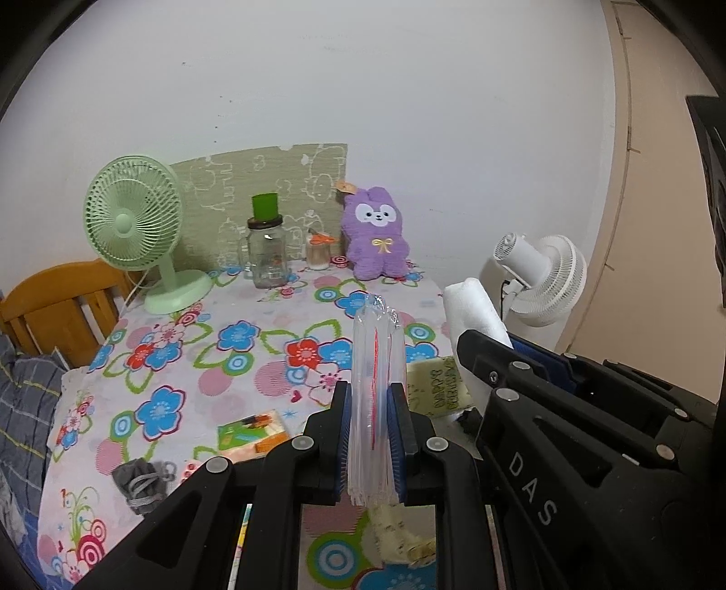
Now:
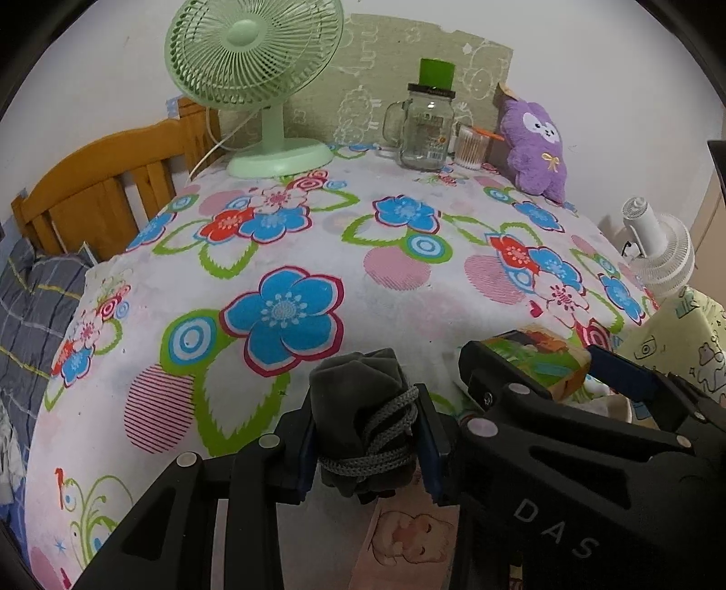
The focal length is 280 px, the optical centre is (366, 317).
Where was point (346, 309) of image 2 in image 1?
[184, 409]
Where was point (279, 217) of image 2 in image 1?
[166, 350]
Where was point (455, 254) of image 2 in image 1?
[253, 366]
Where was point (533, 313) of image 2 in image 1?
[293, 400]
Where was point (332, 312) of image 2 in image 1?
[178, 411]
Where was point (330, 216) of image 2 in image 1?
[192, 347]
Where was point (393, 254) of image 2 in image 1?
[216, 372]
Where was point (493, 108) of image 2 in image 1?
[338, 205]
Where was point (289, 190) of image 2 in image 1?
[175, 326]
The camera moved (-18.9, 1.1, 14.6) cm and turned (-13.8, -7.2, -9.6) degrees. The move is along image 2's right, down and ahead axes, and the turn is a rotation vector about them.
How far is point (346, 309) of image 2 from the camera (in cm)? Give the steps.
Match in image 1: (184, 409)
Lens distortion: too large to triangulate
Depth ~ 18.4 cm
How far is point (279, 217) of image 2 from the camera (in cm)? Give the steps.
Match in image 1: (166, 350)
Lens distortion: too large to triangulate
Depth ~ 26.0 cm
